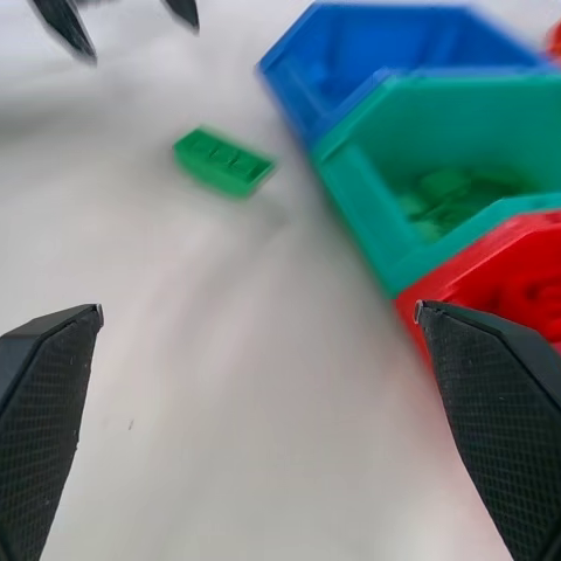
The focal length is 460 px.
Relative to the camera, the green block near 212,158 sits at a depth of 29 cm.
The maximum extent of the green block near 212,158 is roughly 6 cm.
The width across the green block near 212,158 works out to 3 cm.
